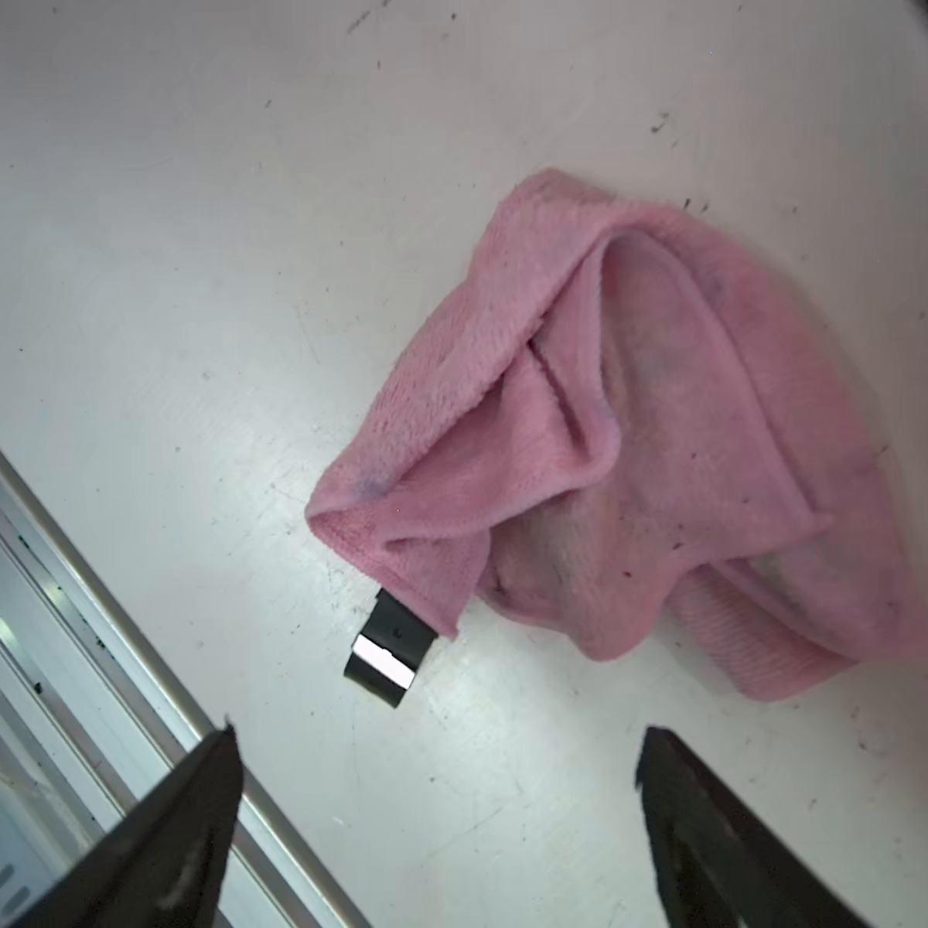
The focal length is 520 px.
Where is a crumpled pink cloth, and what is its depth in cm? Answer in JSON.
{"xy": [612, 434], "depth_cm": 13.5}
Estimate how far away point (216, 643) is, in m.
0.204
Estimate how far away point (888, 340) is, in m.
0.165
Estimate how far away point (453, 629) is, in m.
0.169
